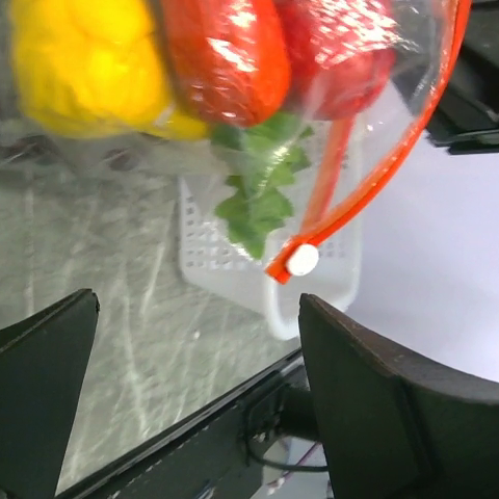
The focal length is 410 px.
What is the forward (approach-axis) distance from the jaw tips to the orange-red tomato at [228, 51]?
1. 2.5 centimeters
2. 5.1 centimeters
2
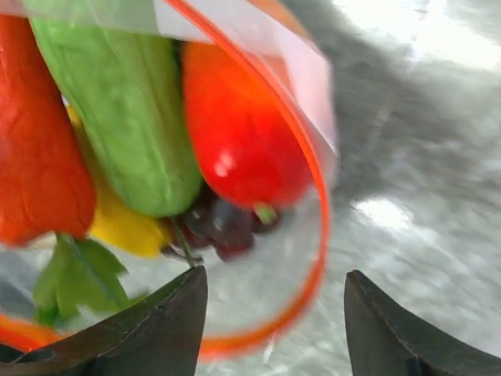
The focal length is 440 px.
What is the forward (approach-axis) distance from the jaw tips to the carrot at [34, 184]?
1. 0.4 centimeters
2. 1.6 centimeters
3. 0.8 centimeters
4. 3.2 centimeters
4
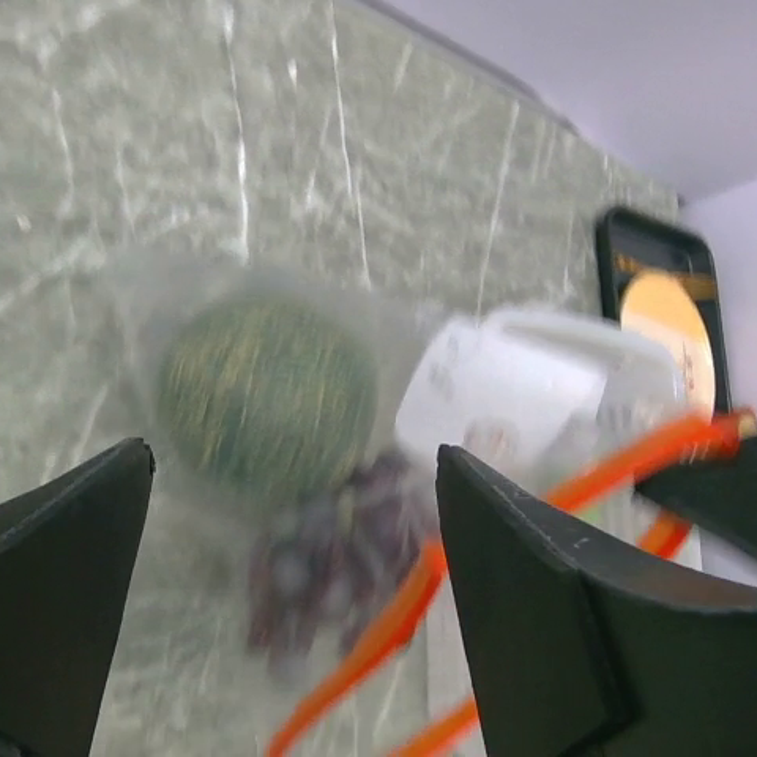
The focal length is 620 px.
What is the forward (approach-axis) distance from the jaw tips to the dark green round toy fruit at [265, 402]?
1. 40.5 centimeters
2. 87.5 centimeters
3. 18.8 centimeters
3
